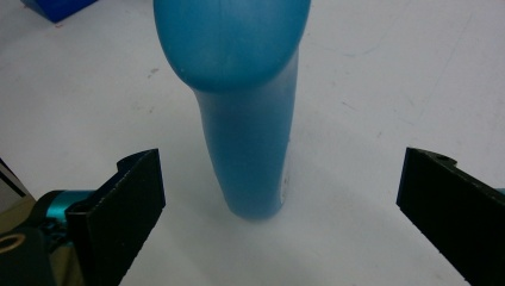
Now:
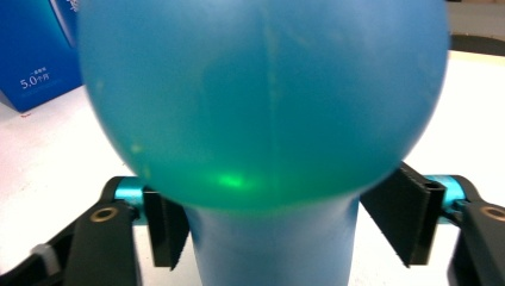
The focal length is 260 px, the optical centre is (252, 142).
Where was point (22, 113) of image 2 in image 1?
[55, 24]
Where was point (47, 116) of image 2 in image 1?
[77, 28]
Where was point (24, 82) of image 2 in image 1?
out of view
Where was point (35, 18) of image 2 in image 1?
out of view
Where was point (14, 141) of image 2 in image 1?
[56, 50]
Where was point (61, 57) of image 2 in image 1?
out of view
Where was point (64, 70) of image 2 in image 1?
out of view
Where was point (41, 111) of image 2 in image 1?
[71, 22]
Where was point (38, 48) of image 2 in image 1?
out of view
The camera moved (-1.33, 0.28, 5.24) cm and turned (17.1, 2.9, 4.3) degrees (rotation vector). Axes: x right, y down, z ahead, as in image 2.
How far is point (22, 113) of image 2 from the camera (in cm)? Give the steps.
In image 1: (55, 24)
Lens distortion: small
Without the rotation = (55, 24) rotated by (-17.1, -2.9, -4.3) degrees = (45, 120)
Parallax in x = 45 − 22 = 23 px
Pixels from centre = 45 − 252 = -207 px
Depth = (focal length × move right − pixels from centre × move ahead) ÷ parallax = (260 × (-1.33) − (-207) × 5.24) ÷ 23 = (-345.8 − (-1084.68)) ÷ 23 = 738.88 ÷ 23 = 32.1 cm
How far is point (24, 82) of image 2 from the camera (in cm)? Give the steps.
In image 1: out of view, so can't triangulate
Estimated depth ≈ 31.4 cm
